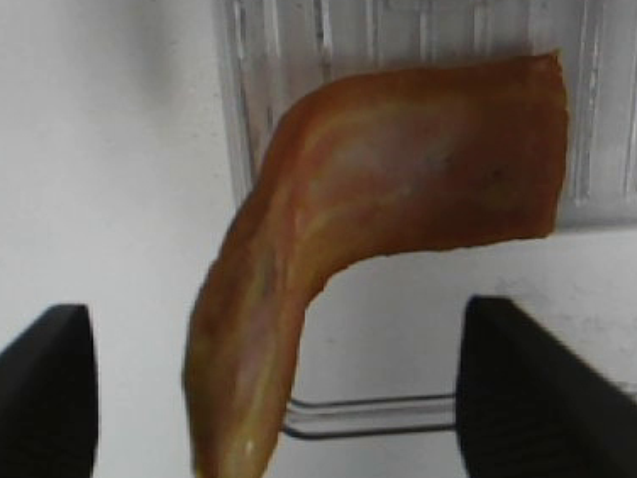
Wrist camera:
(1) What's the depth to pixel (542, 302)? (in millimetres) No need to be exact.
Solution: 207 millimetres
(2) Depth reading at pixel (227, 194)? (in millimetres) No need to be exact.
Solution: 187 millimetres
(3) Which object has the greater depth, pixel (99, 209) or pixel (38, 366)?
Solution: pixel (99, 209)
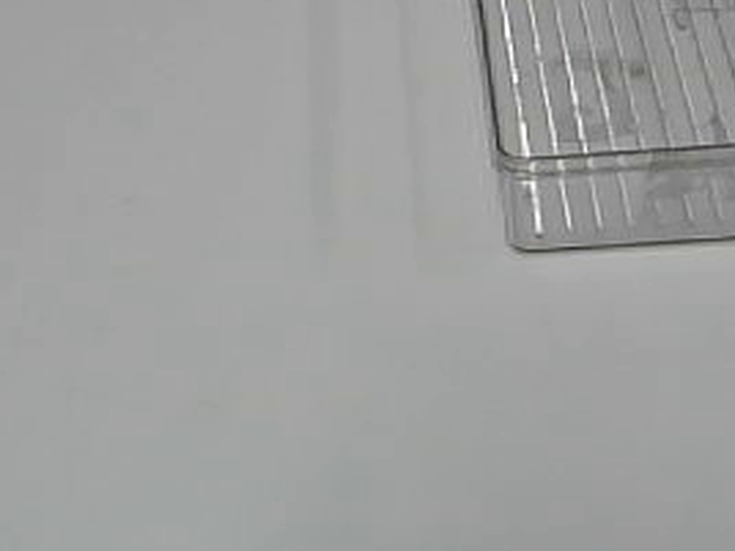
(4) What's the depth to pixel (294, 376)? (in millimetres) No need to be exact.
Solution: 447 millimetres
(5) Depth reading at pixel (549, 278)? (in millimetres) No need to be exact.
Solution: 470 millimetres
(6) Which object has the greater depth, pixel (651, 407) or pixel (245, 143)?
Solution: pixel (245, 143)
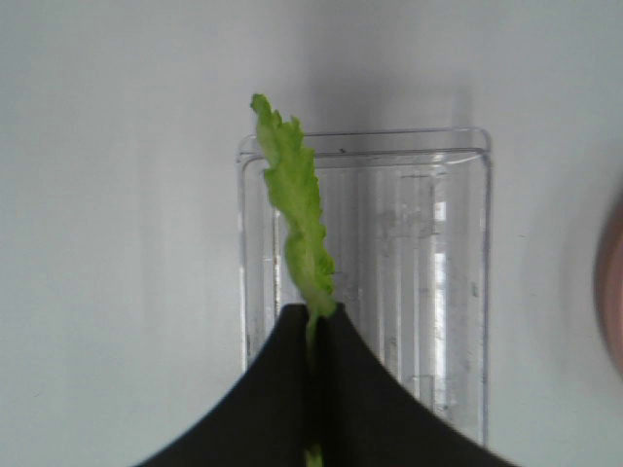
(7) What's the depth to pixel (567, 269)? (in millimetres) No need to be exact.
Solution: 312 millimetres
(8) Depth reading at pixel (201, 264)? (in millimetres) No need to be exact.
Solution: 301 millimetres
(9) Which object has the greater depth, pixel (302, 395) or pixel (431, 154)?
Solution: pixel (431, 154)
